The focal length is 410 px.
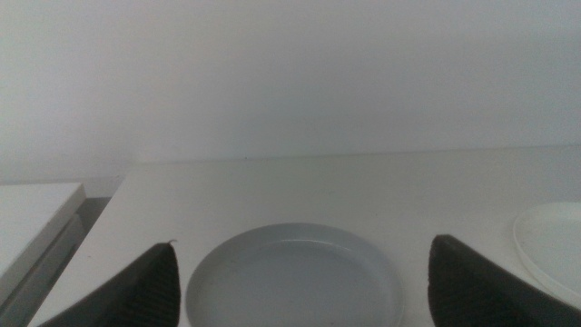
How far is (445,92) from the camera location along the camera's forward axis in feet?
2.092

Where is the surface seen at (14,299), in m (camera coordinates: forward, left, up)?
(0.428, 0.286, -0.141)

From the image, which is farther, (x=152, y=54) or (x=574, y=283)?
(x=152, y=54)

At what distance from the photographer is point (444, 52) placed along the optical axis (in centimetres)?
61.0

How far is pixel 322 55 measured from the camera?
59.9cm

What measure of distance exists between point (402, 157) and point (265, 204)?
0.833 ft

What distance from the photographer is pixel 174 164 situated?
2.143 feet

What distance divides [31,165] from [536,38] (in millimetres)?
790

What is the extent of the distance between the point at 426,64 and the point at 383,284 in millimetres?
365

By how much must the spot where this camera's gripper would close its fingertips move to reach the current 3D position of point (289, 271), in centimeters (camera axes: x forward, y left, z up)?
(29.2, 0.5, -7.7)

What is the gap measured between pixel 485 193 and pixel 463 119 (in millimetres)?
160

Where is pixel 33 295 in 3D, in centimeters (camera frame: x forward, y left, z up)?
(45.7, 28.5, -14.7)

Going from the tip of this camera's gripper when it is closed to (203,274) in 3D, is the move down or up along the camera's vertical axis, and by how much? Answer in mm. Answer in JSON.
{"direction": "down", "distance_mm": 75}

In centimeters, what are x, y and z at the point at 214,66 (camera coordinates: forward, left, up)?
(59.4, 10.9, 13.9)

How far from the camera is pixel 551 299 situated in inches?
3.24

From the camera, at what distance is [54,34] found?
0.560m

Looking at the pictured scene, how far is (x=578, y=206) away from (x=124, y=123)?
61.8 cm

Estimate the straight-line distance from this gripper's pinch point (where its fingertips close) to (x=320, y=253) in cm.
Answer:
32.4

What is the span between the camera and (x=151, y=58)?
58.3cm

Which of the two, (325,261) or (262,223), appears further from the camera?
(262,223)

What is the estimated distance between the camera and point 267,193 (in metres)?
0.563

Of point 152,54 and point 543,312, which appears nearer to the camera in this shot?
point 543,312

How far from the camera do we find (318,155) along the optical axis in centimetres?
67.0

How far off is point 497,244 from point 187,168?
1.436ft

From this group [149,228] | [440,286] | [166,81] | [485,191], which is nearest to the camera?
[440,286]

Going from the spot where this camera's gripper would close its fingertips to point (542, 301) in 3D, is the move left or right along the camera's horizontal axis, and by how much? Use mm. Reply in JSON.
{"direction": "right", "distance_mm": 46}

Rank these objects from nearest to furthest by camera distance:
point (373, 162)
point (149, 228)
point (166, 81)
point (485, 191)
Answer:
point (149, 228)
point (485, 191)
point (166, 81)
point (373, 162)
